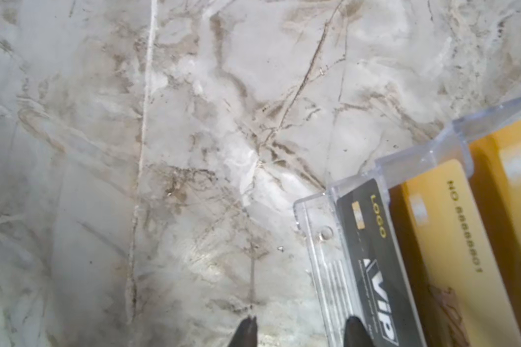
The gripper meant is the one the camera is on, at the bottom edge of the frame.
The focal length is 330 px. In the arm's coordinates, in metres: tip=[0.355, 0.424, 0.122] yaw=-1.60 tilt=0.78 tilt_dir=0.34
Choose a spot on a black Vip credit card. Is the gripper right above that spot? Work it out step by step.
Black Vip credit card: at (387, 304)
Going straight down, the gripper lands at: (357, 287)
Offset right in the image ≈ 0.021 m
Offset up in the image ≈ 0.002 m
Image right, in the arm's axes = (cos(yaw), sin(yaw)) = (cos(-1.60), sin(-1.60)) = (-0.029, -1.000)
Image up, in the arm's axes = (-sin(yaw), cos(yaw)) = (1.000, -0.029)
Move = offset right × image right + offset up × image up = 0.021 × (-0.029, -1.000) + 0.002 × (1.000, -0.029) = (0.001, -0.021) m
Target = tip + move = (0.355, 0.424) + (0.001, -0.021) = (0.356, 0.403) m
Distance to move = √(0.001² + (-0.021)²) = 0.021 m
Lined up (within 0.02 m)? 0.021 ≥ 0.02, so no
